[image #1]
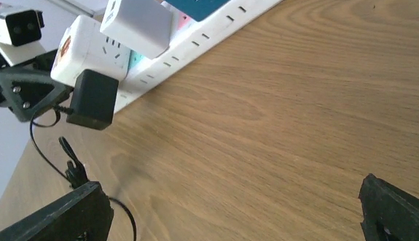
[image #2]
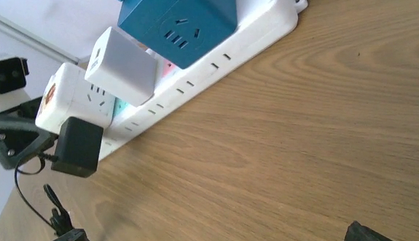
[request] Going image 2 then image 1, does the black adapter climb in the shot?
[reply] Yes
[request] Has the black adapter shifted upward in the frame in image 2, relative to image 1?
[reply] No
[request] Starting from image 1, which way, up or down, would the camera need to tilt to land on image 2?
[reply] Up
